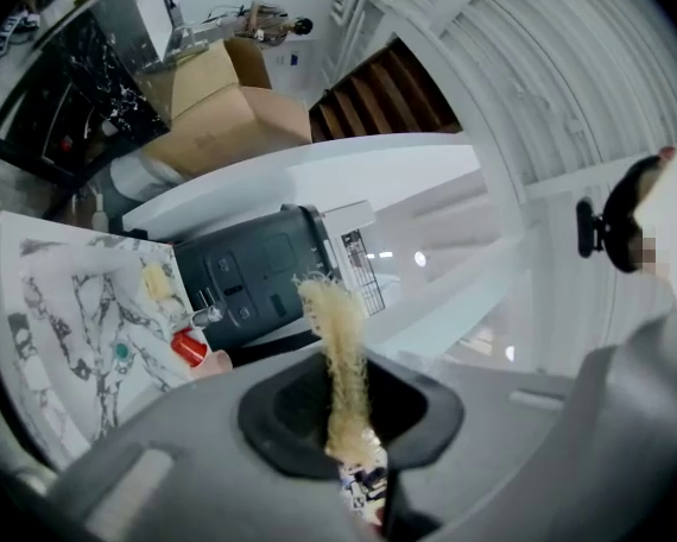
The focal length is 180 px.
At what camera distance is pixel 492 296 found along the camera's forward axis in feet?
2.658

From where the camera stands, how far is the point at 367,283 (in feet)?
22.001

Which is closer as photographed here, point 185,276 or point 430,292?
point 185,276

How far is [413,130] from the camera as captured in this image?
1.452 metres

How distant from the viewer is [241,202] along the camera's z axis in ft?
2.946

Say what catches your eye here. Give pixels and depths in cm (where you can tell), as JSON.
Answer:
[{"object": "marble tabletop", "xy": [58, 313]}, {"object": "white label", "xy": [348, 219], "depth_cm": 206.1}, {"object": "dark cabinet", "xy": [253, 279], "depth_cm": 78.8}]

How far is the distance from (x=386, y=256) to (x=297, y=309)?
6142mm

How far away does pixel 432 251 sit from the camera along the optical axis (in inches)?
245.82

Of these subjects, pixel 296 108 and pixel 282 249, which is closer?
pixel 296 108

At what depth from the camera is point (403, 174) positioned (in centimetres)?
144.4

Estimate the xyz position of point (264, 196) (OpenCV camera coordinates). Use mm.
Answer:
(-435, -431, 945)

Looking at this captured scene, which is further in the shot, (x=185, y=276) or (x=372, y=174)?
(x=372, y=174)

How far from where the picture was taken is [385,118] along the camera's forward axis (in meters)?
1.616

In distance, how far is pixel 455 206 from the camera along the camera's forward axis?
4929 millimetres

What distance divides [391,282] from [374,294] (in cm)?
79.0

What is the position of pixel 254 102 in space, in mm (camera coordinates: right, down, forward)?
(-340, -672, 504)

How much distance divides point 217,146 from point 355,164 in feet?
2.472

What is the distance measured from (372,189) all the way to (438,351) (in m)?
1.560
